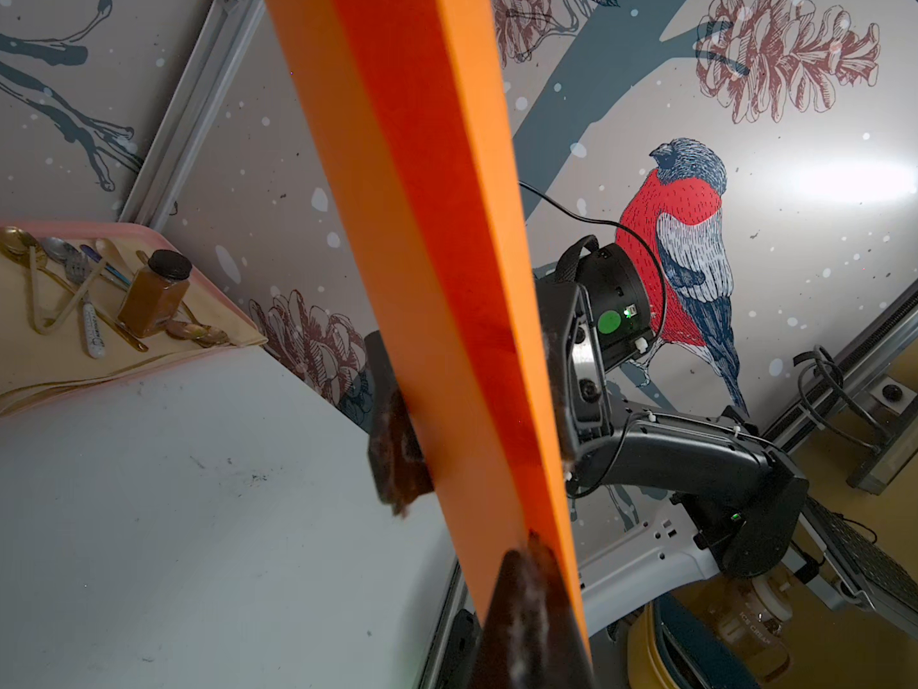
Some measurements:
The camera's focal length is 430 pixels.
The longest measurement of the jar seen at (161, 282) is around 12 cm.
